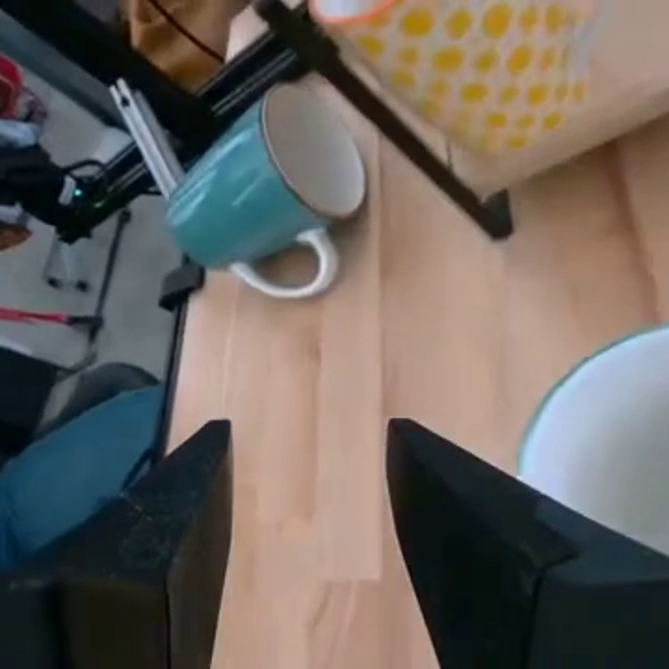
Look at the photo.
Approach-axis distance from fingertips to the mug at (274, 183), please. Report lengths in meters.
0.271m

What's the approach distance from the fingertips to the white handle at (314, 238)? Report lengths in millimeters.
287mm

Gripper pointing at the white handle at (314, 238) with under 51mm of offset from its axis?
yes

